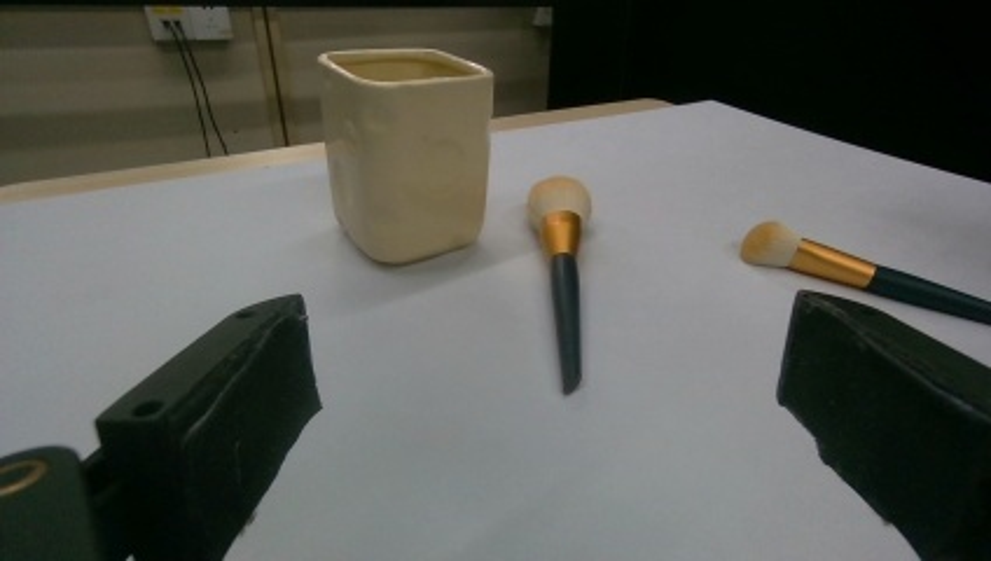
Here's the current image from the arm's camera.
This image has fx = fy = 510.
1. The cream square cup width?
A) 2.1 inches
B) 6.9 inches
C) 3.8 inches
C) 3.8 inches
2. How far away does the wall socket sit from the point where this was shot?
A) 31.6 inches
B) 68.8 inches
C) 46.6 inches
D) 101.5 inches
C) 46.6 inches
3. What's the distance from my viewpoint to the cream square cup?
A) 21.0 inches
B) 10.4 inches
B) 10.4 inches
